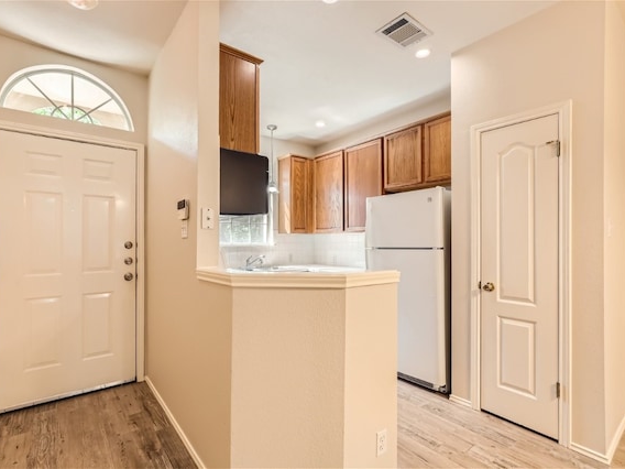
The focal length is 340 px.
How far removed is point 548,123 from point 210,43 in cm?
215

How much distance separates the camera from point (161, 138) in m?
2.64

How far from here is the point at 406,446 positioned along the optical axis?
210cm

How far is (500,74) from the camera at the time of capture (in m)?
2.45

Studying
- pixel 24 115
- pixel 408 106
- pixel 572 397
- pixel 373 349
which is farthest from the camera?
pixel 408 106

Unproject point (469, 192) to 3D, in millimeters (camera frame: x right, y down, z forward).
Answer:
(1178, -318, 2595)

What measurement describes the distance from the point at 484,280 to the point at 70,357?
3228 mm

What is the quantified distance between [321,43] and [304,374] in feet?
7.54

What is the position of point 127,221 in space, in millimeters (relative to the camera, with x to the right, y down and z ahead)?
(-1598, -108, 2899)

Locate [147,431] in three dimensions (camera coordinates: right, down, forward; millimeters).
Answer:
(-1068, 1274, 2186)

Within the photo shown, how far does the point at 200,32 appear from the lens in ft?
6.48

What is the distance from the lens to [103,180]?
280cm

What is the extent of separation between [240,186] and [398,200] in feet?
4.88

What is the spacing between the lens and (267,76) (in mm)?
3052

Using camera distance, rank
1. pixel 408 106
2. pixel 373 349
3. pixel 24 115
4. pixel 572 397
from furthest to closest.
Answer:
1. pixel 408 106
2. pixel 24 115
3. pixel 572 397
4. pixel 373 349

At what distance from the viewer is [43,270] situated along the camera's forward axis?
8.35 feet

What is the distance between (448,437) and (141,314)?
2554 mm

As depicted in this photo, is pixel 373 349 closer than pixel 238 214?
Yes

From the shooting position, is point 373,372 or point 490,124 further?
point 490,124

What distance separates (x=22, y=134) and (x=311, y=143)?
11.3 ft

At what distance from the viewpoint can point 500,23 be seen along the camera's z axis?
2.38 metres

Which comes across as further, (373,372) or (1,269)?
(1,269)

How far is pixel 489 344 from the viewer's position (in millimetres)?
2481
